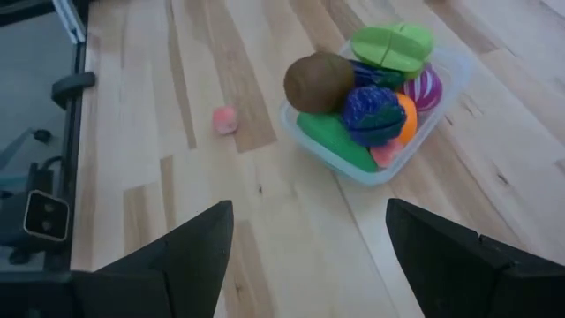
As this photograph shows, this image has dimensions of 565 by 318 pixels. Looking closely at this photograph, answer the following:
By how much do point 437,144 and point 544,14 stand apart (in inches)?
10.12

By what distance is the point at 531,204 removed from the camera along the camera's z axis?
25.7cm

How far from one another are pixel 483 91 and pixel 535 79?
6.1 centimetres

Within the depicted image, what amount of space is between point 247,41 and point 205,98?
0.371 ft

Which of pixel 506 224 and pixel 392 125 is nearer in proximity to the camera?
pixel 392 125

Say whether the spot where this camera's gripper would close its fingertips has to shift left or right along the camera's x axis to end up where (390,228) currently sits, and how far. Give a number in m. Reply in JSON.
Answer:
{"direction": "right", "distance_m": 0.028}

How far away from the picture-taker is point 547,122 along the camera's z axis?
295mm

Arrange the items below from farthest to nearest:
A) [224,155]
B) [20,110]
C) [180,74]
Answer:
1. [20,110]
2. [180,74]
3. [224,155]

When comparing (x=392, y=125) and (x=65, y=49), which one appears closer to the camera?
(x=392, y=125)

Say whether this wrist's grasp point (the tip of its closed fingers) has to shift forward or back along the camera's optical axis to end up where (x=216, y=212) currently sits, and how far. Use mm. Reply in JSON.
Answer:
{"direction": "back", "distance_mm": 17}

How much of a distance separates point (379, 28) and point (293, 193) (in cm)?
17.4

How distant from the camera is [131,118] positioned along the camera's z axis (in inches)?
14.17

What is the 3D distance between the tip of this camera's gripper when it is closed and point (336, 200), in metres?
0.177

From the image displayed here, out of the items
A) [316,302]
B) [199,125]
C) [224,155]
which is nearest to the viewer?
[316,302]

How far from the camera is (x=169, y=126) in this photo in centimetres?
34.7

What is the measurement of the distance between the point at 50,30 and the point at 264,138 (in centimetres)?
43.7

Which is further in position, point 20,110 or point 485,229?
point 20,110

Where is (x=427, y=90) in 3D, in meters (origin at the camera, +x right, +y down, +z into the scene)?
(0.139, -0.068, 0.274)

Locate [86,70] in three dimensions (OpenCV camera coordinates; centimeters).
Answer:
(-28.8, -13.4, 41.6)

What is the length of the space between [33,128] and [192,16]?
4.530 ft

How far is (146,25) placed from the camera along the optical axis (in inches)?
17.82

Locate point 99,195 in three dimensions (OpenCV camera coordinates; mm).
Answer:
(-201, 38, 312)

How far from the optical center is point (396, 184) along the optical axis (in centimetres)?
28.1

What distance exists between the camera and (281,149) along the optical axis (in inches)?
12.38

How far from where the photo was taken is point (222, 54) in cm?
40.0

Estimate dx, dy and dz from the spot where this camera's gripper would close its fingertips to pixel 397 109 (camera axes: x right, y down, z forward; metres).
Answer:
(0.075, -0.057, 0.104)

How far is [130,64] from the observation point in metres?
0.412
